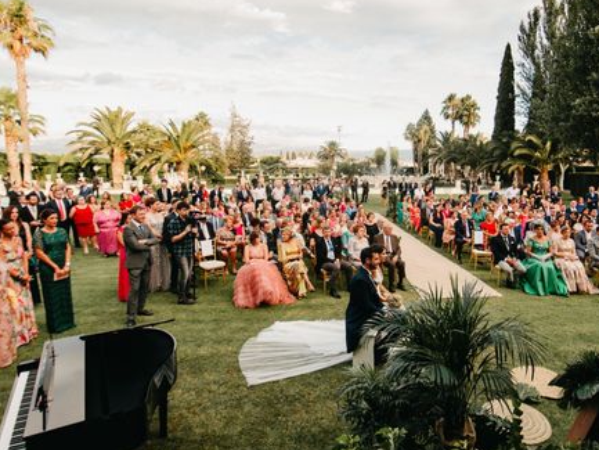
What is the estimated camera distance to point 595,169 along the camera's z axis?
30.3m

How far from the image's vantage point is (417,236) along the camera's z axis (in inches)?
673

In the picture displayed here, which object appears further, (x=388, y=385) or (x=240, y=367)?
(x=240, y=367)

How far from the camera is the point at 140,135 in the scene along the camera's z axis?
1365 inches

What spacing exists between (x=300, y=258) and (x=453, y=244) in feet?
21.2

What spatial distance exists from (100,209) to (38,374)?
1140 cm

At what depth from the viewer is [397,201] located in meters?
22.7

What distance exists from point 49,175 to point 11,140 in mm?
3616

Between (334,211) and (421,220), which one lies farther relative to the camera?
(421,220)

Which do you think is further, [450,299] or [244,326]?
[244,326]

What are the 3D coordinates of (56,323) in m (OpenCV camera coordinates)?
(-3.94, 1.61, 7.52)

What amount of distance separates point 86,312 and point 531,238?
380 inches

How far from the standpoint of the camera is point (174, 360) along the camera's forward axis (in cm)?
410

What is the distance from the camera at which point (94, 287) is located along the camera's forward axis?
10.2m

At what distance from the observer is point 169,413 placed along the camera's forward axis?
5.04m

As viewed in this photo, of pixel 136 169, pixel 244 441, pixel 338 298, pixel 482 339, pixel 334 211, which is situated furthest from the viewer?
pixel 136 169

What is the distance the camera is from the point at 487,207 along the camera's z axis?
13.1 m

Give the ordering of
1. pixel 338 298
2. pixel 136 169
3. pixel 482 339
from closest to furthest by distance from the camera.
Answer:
pixel 482 339
pixel 338 298
pixel 136 169

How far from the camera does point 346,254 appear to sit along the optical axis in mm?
10104

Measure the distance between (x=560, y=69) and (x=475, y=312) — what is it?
22305mm

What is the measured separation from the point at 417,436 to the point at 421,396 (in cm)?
30

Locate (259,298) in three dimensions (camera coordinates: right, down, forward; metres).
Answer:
(-0.76, 1.48, 8.69)

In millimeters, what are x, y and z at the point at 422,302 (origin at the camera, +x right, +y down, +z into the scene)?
(1074, 667, 3503)
